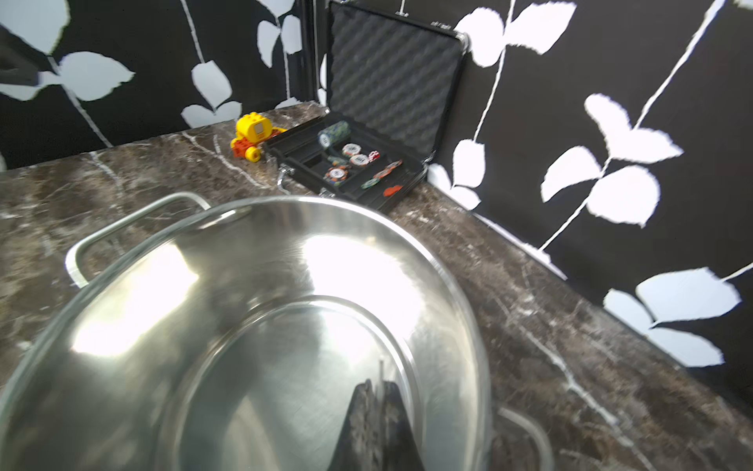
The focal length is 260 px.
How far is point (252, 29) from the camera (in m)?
0.624
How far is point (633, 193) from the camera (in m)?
0.355
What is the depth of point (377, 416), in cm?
7.7
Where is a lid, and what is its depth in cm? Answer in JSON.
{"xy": [393, 59], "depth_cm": 50.0}
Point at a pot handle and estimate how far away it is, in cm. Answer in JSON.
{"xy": [121, 224], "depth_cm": 20.1}
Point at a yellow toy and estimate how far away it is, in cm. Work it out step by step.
Location: (255, 130)
Edges: (234, 155), (268, 119)
Size in the image = √((268 − 234)² + (155 − 119)²) = 50 px
Real size ≈ 9.8 cm
Distance = focal length × real size ÷ size in the image = 260 × 9.8 ÷ 50 = 51.0 cm
